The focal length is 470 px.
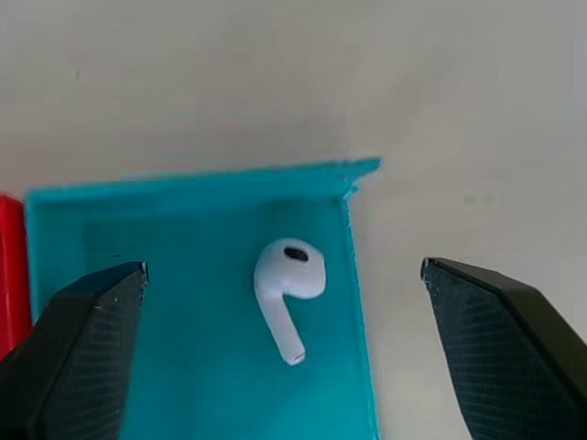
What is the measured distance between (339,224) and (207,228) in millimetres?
36

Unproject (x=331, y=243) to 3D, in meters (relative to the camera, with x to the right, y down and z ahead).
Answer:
(0.010, 0.006, 0.128)

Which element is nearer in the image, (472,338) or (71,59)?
(472,338)

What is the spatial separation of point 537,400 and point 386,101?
9.7cm

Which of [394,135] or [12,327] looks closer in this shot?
[12,327]

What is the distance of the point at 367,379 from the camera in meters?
0.124

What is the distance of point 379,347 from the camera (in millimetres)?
129

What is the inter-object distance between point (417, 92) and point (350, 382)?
86 mm

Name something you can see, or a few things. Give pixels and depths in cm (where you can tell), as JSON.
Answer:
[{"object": "blue tray", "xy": [201, 427]}, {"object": "earbud", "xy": [288, 277], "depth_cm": 11.5}]

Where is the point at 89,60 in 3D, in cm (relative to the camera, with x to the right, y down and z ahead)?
(-5.7, -4.5, 12.9)

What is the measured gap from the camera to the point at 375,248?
133mm

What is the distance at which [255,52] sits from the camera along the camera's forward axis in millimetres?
137

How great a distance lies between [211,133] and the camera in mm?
131

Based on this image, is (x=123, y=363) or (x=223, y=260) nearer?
(x=123, y=363)

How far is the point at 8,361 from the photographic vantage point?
0.059m

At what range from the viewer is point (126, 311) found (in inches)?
3.33

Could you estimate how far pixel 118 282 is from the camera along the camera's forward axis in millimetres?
83

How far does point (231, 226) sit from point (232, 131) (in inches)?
1.10
